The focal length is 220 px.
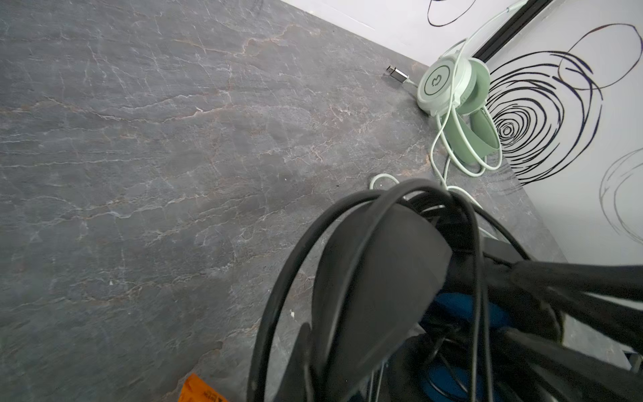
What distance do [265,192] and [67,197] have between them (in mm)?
136

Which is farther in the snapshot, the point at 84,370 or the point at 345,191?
the point at 345,191

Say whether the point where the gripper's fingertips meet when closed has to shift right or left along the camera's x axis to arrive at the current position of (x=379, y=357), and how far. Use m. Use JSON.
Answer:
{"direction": "right", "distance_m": 0.017}

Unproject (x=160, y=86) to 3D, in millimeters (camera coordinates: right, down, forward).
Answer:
(-153, -107, 217)

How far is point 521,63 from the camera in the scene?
0.59 meters

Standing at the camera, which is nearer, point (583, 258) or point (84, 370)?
point (84, 370)

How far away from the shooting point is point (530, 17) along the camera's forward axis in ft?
1.85

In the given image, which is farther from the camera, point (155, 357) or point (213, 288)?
point (213, 288)

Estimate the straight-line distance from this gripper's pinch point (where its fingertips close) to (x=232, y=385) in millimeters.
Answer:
101

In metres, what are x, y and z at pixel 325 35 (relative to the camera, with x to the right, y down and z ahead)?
(0.011, -0.288, 0.410)

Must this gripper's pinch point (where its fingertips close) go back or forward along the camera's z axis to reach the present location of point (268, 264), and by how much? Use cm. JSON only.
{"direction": "forward", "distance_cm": 9.9}

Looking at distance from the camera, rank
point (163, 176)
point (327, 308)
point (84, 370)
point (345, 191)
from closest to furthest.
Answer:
1. point (327, 308)
2. point (84, 370)
3. point (163, 176)
4. point (345, 191)

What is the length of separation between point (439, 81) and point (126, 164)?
18.86 inches

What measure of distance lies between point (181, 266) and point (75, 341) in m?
0.06

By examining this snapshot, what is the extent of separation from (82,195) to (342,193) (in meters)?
0.22

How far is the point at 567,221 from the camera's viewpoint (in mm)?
525

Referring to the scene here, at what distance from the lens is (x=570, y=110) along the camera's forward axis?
0.52 metres

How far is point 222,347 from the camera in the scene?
6.14 inches

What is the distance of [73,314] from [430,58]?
0.81 meters

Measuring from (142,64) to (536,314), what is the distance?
1.192 feet

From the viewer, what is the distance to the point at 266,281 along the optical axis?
0.613 feet

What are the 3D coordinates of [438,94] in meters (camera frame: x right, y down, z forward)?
(0.218, -0.186, 0.408)

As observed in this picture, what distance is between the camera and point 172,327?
5.83 inches

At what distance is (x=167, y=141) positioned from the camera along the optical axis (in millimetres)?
197

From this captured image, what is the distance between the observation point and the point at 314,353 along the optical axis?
65mm

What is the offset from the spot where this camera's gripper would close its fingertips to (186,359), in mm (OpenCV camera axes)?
(-85, 42, 51)

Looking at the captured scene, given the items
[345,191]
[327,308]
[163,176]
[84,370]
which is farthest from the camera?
[345,191]
